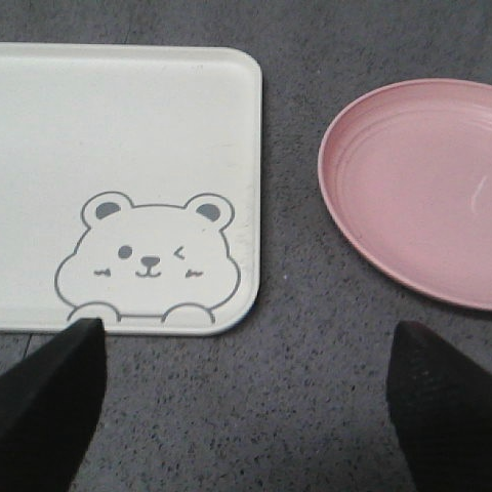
> how far ahead of the gripper tips is the tray near [91, 183] along its axis
[millimetres] Return JSON.
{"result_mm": 251}
> Should the hand be moved left or right to match up with the tray near [91, 183]? Return JSON.
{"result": "left"}
> How far are the tips of the gripper jaws from the pink plate (millimetres)? Return JSON.
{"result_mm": 288}
